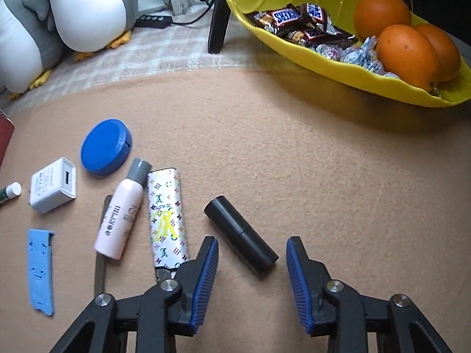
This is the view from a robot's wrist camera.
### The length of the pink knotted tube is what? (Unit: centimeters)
pink knotted tube not found

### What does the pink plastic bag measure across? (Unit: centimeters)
no pink plastic bag visible

